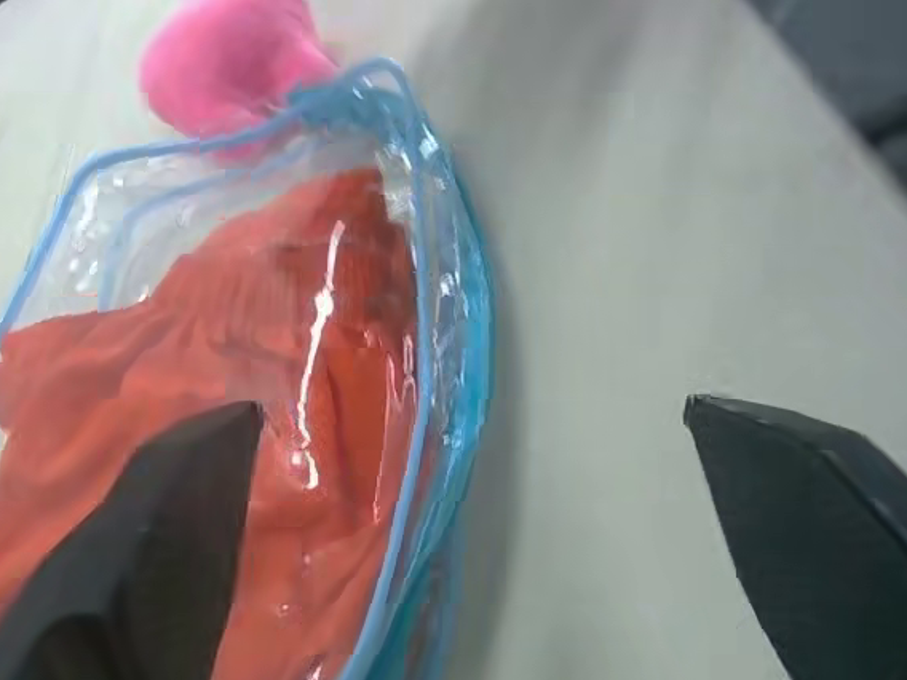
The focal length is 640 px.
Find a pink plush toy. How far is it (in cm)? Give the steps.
Location: (221, 66)
Edges: (146, 95), (310, 19)
Apparent size = sqrt((310 - 146)**2 + (95 - 19)**2) = 181 px
Real size ~ 8.9 cm
Distance from the camera = focal length * real size / apparent size = 640 * 8.9 / 181 = 31.5 cm
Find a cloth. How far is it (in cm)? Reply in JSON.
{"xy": [288, 313], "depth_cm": 19.9}
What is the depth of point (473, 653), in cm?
16.5
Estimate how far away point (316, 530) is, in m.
0.164
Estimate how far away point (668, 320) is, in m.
0.190
